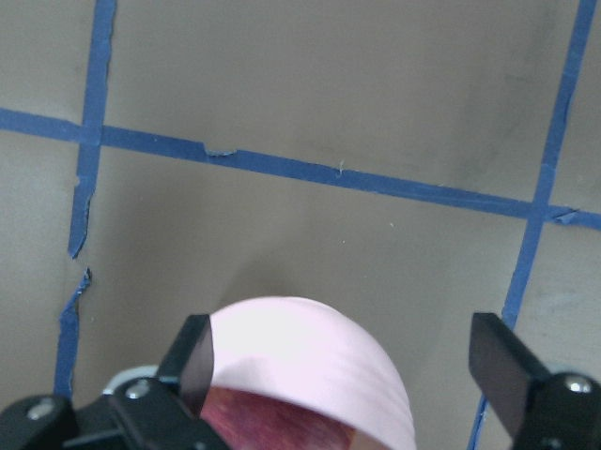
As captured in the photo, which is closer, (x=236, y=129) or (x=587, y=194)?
(x=236, y=129)

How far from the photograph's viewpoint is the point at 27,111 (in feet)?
0.69

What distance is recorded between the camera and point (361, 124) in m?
0.23

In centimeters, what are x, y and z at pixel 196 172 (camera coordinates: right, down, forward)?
(-5.7, -2.6, 22.4)

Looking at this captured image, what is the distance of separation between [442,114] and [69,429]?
21.3cm

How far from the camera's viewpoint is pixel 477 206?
0.24m

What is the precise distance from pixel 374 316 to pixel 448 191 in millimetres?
81

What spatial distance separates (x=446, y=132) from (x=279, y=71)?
0.09 meters

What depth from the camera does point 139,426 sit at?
8.9 cm

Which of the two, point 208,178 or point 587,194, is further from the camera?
point 587,194

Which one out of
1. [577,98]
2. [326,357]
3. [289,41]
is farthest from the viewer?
[577,98]

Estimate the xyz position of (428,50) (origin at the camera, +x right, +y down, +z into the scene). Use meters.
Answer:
(0.063, -0.090, 0.229)

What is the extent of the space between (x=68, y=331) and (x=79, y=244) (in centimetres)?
4.7

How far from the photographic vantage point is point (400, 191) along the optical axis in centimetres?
23.8

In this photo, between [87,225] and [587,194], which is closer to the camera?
[87,225]

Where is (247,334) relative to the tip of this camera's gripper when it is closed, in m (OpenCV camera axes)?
(-0.037, 0.009, 0.029)

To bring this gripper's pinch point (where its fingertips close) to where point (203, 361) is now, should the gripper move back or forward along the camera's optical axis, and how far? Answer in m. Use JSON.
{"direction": "back", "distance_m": 0.026}

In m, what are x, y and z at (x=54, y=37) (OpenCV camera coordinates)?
(-0.120, -0.088, 0.207)

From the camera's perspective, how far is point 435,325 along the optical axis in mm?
253

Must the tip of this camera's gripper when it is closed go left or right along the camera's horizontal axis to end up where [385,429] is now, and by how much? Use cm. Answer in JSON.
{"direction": "right", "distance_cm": 2.0}

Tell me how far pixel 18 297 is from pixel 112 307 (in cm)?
4.6

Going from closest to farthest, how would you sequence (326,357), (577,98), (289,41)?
(326,357) < (289,41) < (577,98)

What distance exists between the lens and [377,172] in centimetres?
23.5

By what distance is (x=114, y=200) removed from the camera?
22.1 centimetres

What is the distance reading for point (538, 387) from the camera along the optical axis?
10.6 centimetres

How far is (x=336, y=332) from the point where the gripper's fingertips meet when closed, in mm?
40

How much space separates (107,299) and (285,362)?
0.361ft
